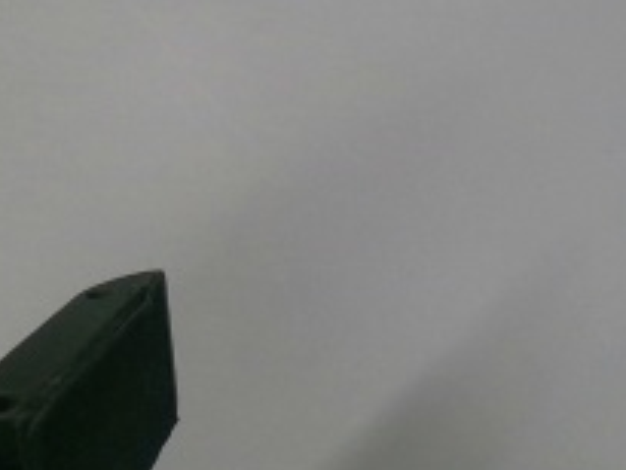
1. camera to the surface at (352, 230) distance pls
0.182 m
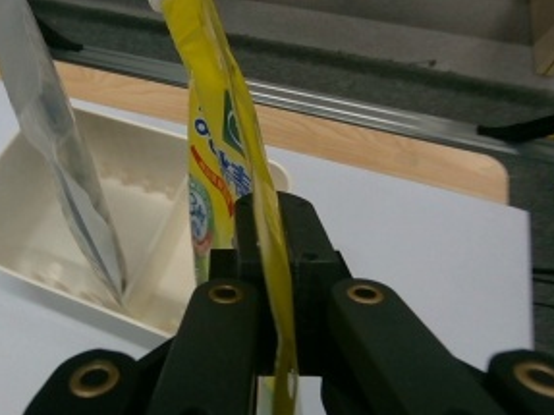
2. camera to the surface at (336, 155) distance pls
0.472 m
